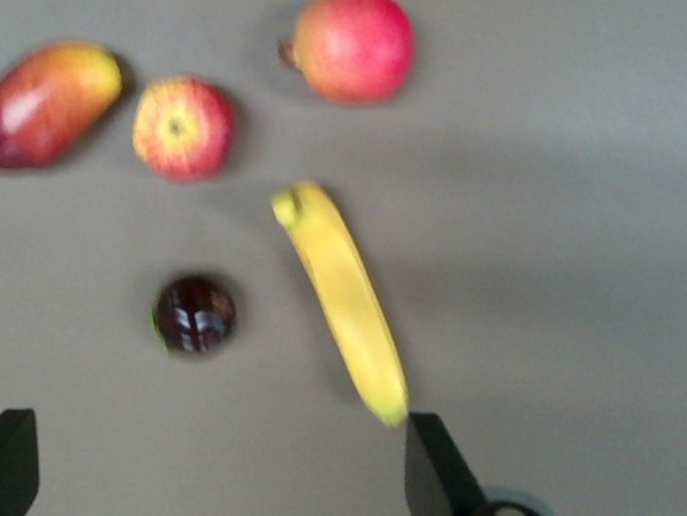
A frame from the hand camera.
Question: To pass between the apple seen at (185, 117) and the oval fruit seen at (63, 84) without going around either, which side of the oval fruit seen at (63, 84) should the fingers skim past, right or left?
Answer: right

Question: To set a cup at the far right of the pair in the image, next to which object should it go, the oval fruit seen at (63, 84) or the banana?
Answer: the banana

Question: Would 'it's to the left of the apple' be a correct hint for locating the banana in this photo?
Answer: no

